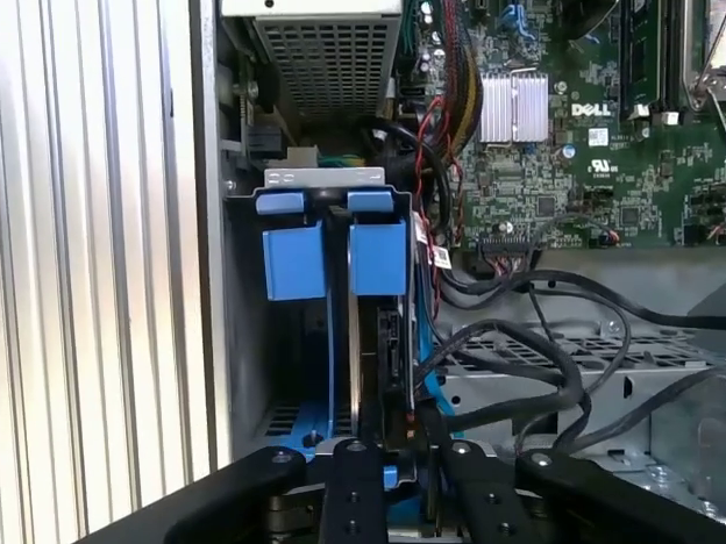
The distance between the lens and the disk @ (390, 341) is 18 cm.
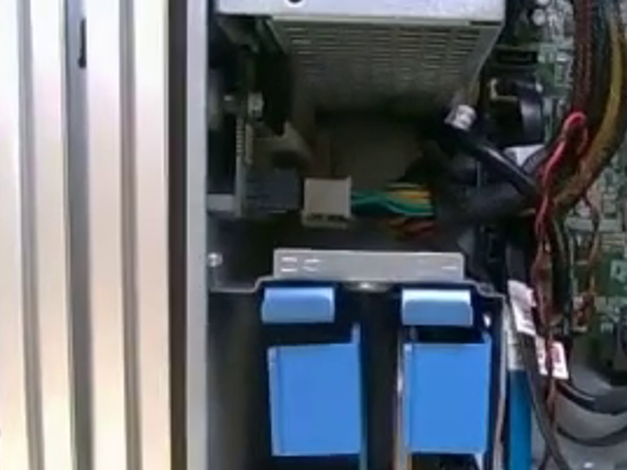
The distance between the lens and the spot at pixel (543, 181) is 28 cm.
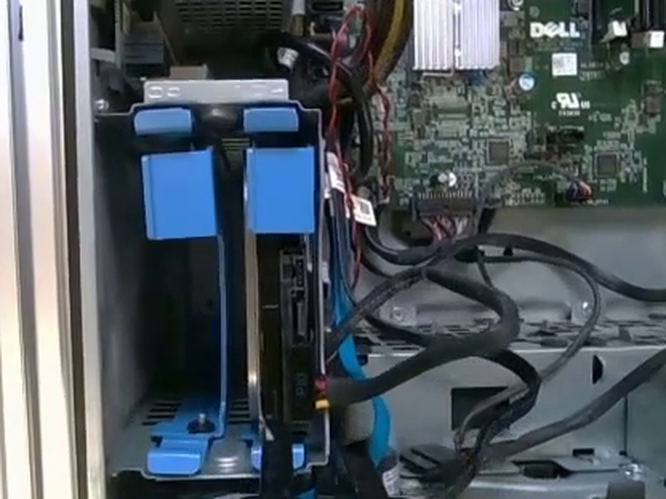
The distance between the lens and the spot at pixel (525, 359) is 27 cm.
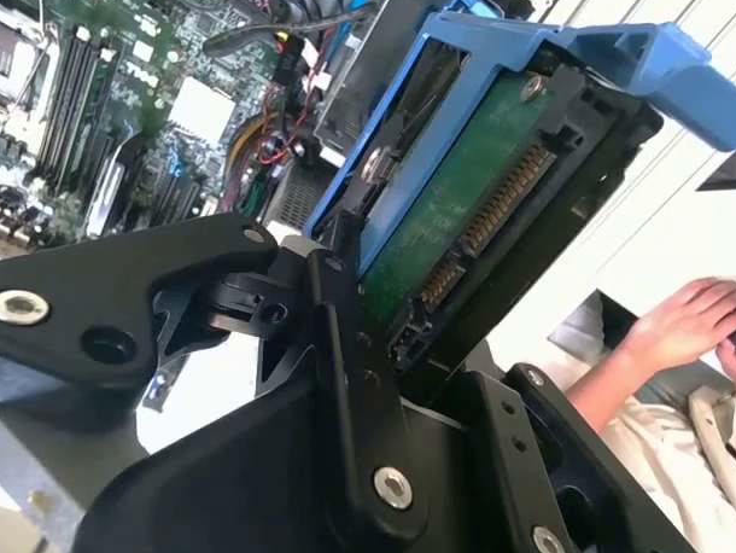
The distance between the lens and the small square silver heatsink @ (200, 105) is 40 cm.
